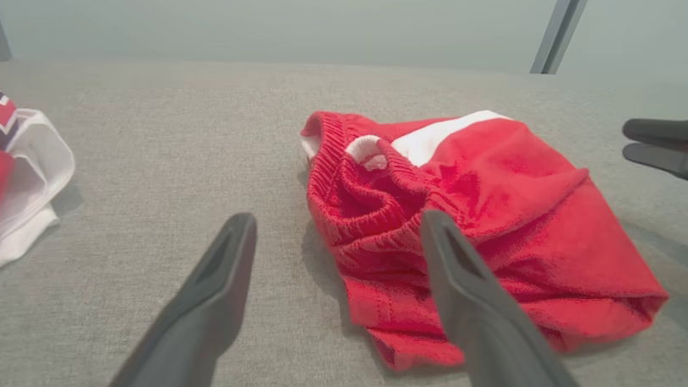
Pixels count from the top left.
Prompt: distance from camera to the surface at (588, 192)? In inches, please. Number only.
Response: 8.2

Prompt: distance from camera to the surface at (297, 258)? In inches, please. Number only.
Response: 8.5

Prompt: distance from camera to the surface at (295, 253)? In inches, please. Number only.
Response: 8.6

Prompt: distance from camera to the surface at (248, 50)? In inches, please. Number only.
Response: 28.0

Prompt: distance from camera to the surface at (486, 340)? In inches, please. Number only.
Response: 2.8

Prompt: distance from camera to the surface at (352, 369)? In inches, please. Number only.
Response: 7.2

